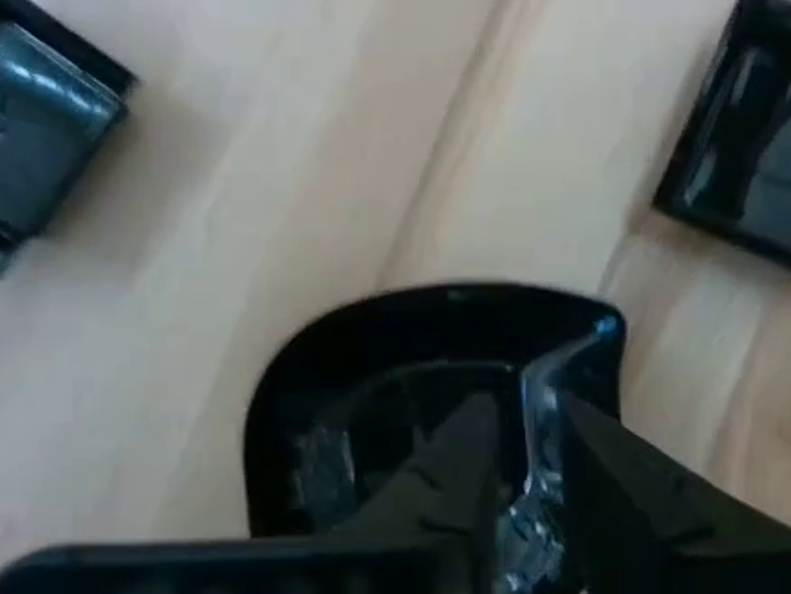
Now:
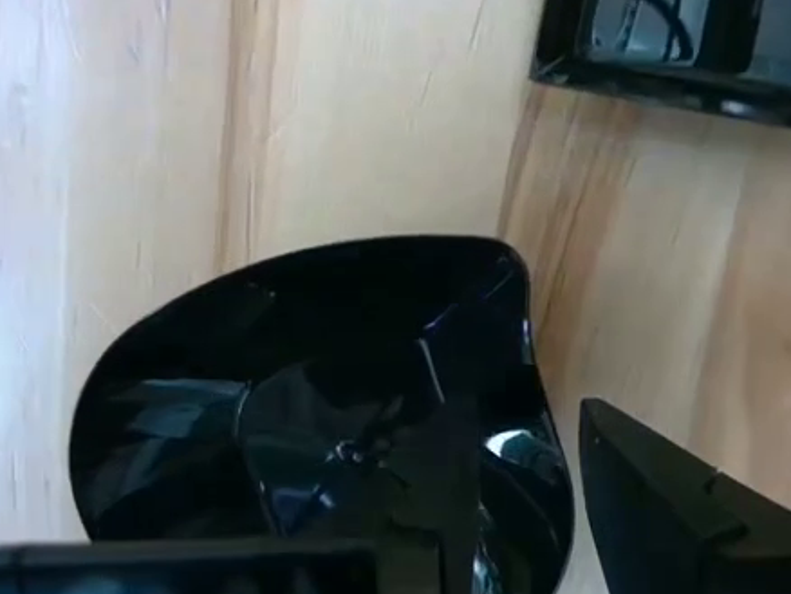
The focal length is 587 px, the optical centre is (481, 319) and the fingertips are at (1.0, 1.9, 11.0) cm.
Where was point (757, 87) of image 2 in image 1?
[786, 248]
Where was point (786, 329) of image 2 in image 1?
[779, 421]
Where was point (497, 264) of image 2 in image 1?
[596, 325]
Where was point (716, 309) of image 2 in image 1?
[732, 396]
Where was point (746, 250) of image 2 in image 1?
[759, 357]
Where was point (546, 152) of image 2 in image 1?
[636, 259]
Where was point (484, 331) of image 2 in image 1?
[579, 368]
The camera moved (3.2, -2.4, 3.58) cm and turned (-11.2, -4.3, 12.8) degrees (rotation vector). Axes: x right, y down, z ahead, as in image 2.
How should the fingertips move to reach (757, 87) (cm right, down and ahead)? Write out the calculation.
Match in image 1: (786, 248)
Lens distortion: small
Without the rotation = (786, 248) rotated by (11.2, 4.3, -12.8) degrees = (824, 43)
Disparity in x = 824 − 757 = 67 px
Pixels from centre = 824 − 481 = 343 px
Depth = (focal length × move right − pixels from centre × move ahead) ÷ disparity = (587 × 3.2 − 343 × 3.58) ÷ 67 = (1878.4 − 1227.94) ÷ 67 = 650.46 ÷ 67 = 9.7 cm
Right of the camera = (x − centre x) × depth ÷ focal length = (757 − 481) × 9.7 ÷ 587 = 4.6 cm
Down from the camera = (y − centre y) × depth ÷ focal length = (87 − 319) × 9.7 ÷ 587 = -3.8 cm
From the fingertips = (right, down, depth) − fingertips = (4.6, -3.8, 9.7) − (1.0, 1.9, 11.0) = (3.6, -5.7, -1.3) cm
Between the fingers? no
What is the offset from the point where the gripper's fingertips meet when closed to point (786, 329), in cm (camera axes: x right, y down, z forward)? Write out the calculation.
Match in image 1: (779, 421)
Lens distortion: small
Without the rotation = (779, 421) rotated by (11.2, 4.3, -12.8) degrees = (838, 232)
Disparity in y = 232 − 329 = -97 px
Pixels from centre = 232 − 319 = -87 px
Depth = (focal length × move down − pixels from centre × move ahead) ÷ disparity = (587 × (-2.4) − (-87) × 3.58) ÷ (-97) = (-1408.8 − (-311.46)) ÷ (-97) = -1097.34 ÷ (-97) = 11.3 cm
Right of the camera = (x − centre x) × depth ÷ focal length = (786 − 481) × 11.3 ÷ 587 = 5.9 cm
Down from the camera = (y − centre y) × depth ÷ focal length = (329 − 319) × 11.3 ÷ 587 = 0.2 cm
From the fingertips = (right, down, depth) − fingertips = (5.9, 0.2, 11.3) − (1.0, 1.9, 11.0) = (4.9, -1.7, 0.3) cm
Between the fingers? maybe
